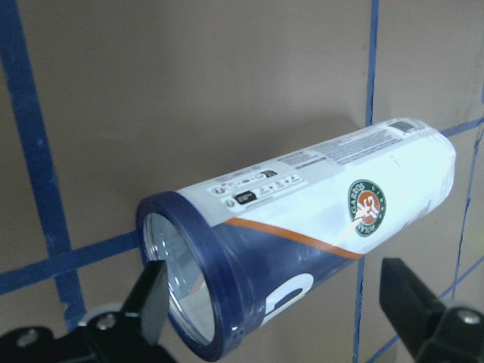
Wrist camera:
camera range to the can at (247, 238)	14.1 centimetres
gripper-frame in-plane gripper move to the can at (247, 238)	1.1 centimetres left; 1.9 centimetres up
